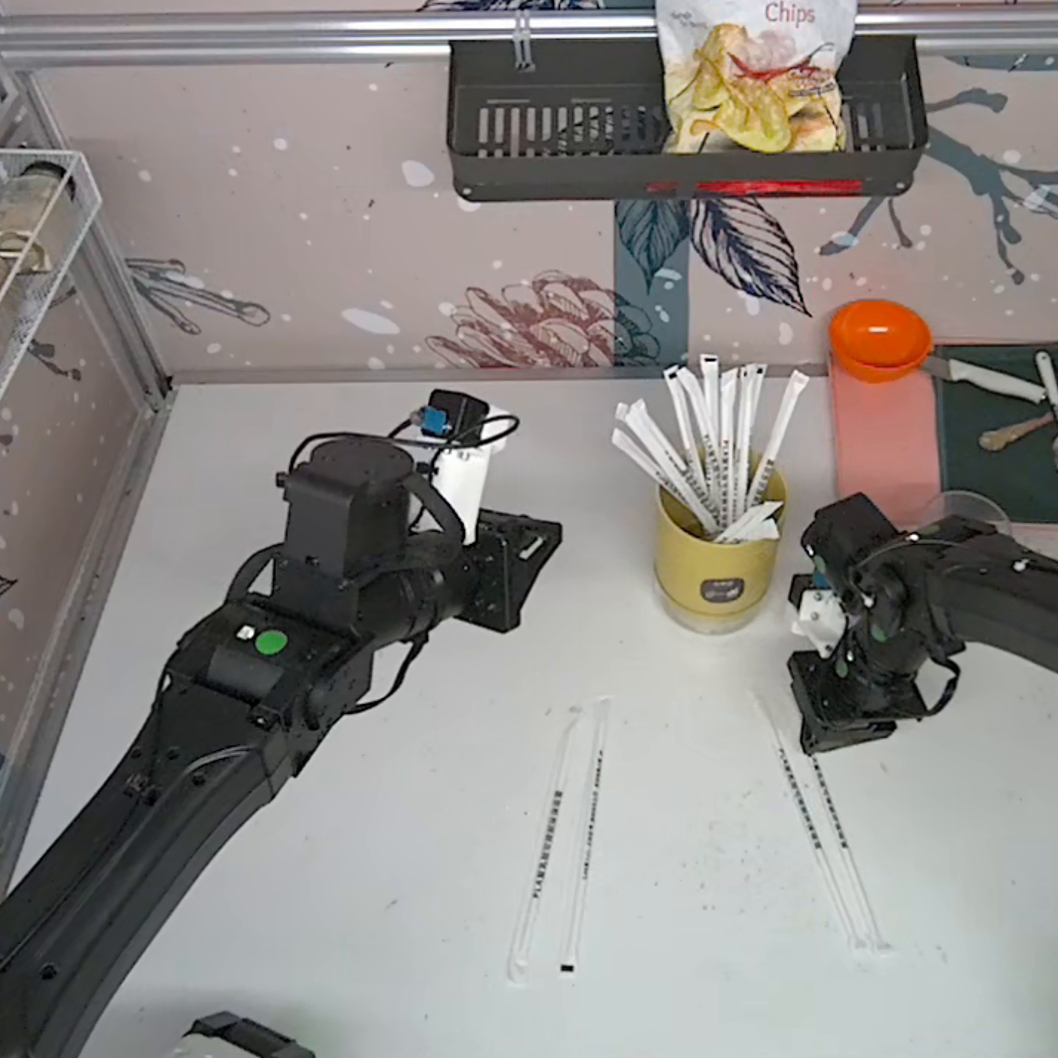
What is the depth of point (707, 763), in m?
0.928
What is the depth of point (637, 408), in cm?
89.4
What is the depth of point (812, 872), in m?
0.872
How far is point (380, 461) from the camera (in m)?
0.596
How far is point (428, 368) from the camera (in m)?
1.271
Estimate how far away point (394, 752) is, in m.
0.940
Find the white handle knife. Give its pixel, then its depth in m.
(957, 368), 1.212 m
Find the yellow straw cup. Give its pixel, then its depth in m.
(709, 586), 0.938 m
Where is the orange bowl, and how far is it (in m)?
(870, 340), 1.194 m
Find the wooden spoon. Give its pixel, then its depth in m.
(992, 442), 1.150 m
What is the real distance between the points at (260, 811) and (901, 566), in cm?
41.9
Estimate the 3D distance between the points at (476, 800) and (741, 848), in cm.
22.6
